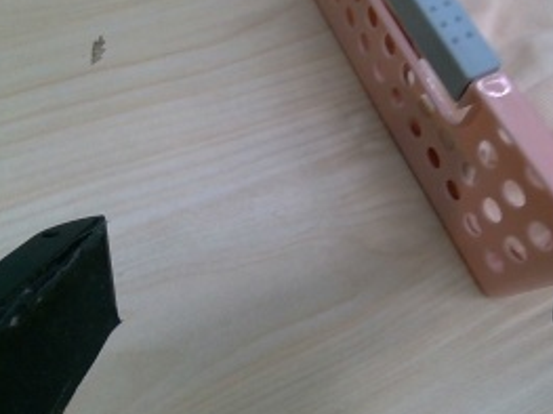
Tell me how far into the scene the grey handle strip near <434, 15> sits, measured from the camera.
0.126 m or so.
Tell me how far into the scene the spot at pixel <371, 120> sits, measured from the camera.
0.211 m or so.
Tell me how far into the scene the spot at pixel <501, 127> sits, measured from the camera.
0.117 m or so.
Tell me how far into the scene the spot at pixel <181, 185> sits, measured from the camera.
0.194 m or so.
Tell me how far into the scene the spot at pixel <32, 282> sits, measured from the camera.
0.068 m or so.
